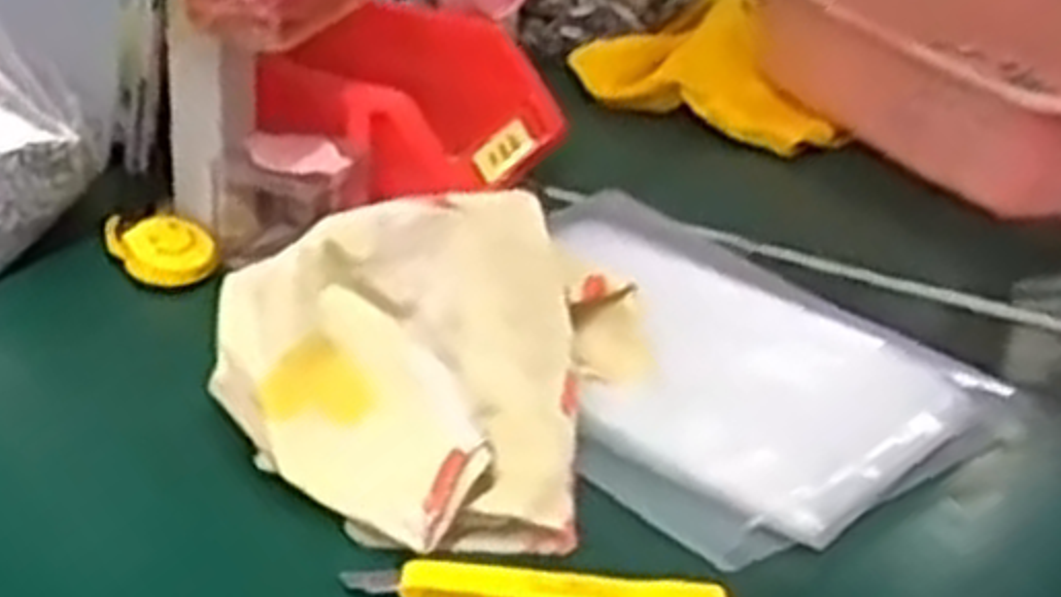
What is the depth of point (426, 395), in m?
0.594
